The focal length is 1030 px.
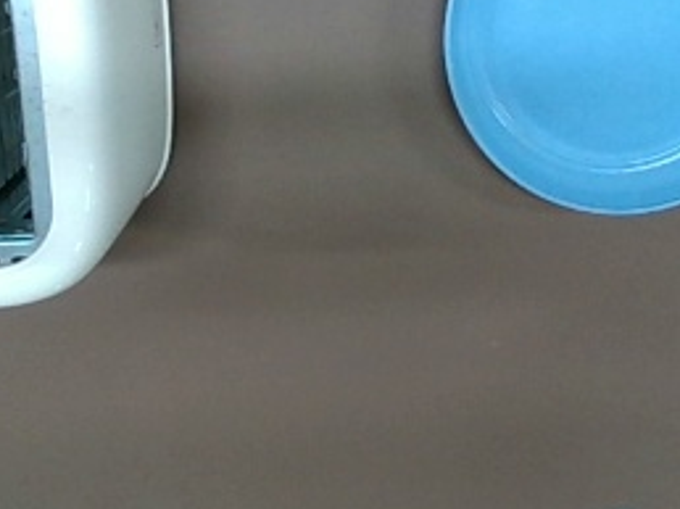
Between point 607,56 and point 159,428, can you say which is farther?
point 159,428

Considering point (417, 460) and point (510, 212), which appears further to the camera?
point (417, 460)

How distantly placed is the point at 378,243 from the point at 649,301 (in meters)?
0.165

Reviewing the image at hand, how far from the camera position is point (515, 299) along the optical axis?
0.604m

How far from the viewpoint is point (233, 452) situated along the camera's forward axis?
2.100 feet

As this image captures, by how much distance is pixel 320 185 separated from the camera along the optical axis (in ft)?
1.899

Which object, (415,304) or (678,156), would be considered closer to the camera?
(678,156)

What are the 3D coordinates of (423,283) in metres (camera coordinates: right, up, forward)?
(0.048, -0.016, 0.600)

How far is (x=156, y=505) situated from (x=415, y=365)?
185 millimetres

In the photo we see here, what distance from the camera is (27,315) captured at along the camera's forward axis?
0.608 m

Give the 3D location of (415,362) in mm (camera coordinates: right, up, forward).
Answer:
(45, -63, 618)

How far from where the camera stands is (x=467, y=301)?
0.604 metres

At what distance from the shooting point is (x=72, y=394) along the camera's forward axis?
0.627m

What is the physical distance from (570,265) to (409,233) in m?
0.096

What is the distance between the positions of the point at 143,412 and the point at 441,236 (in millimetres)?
210

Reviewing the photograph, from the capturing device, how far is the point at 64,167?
41.0cm

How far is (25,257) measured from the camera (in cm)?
42.4

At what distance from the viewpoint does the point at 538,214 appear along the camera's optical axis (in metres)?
0.585

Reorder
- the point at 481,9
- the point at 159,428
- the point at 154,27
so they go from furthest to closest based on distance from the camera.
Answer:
the point at 159,428, the point at 481,9, the point at 154,27

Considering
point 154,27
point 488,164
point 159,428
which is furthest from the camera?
point 159,428

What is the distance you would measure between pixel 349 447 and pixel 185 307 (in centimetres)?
13.3

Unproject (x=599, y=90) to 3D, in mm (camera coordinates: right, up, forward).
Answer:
(143, 90, 554)
